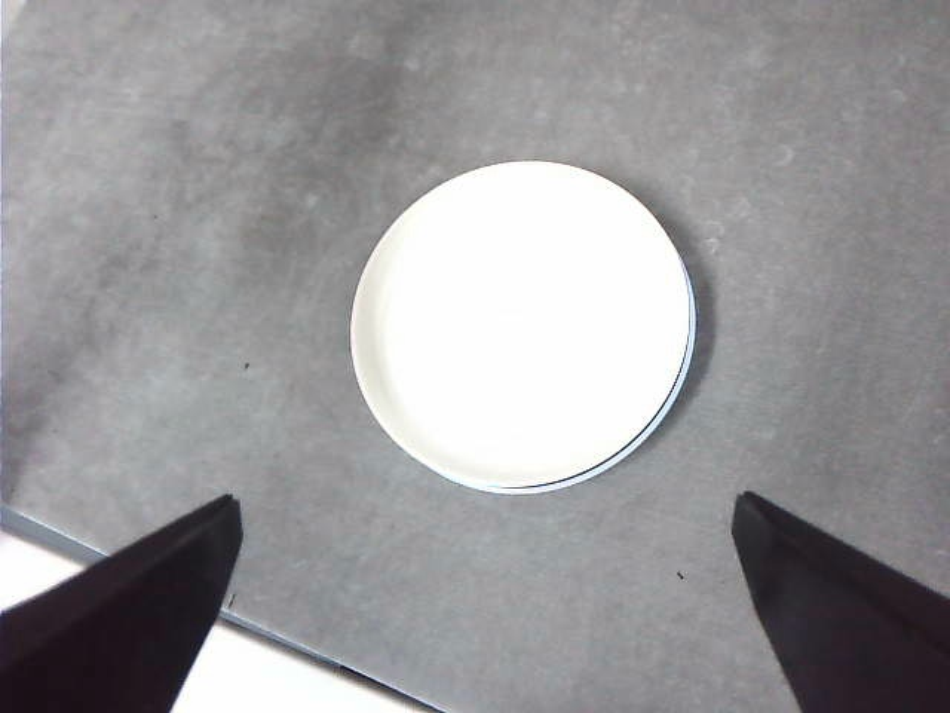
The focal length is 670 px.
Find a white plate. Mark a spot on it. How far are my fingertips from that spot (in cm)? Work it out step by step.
Where the fingertips would meet: pixel (492, 515), depth: about 12.3 cm
White plate: pixel (523, 326), depth: about 42.6 cm
Ahead = object depth - fingertip depth = 42.6 - 12.3 = 30.3 cm
Right of the fingertips: about 2.2 cm
Down from the fingertips: about -4.8 cm
Straight-line distance = sqrt(ahead^2 + right^2 + down^2) = sqrt(30.3^2 + 2.2^2 + (-4.8)^2) = 30.8 cm
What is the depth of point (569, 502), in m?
0.39
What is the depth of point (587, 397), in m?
0.40
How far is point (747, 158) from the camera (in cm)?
41.9
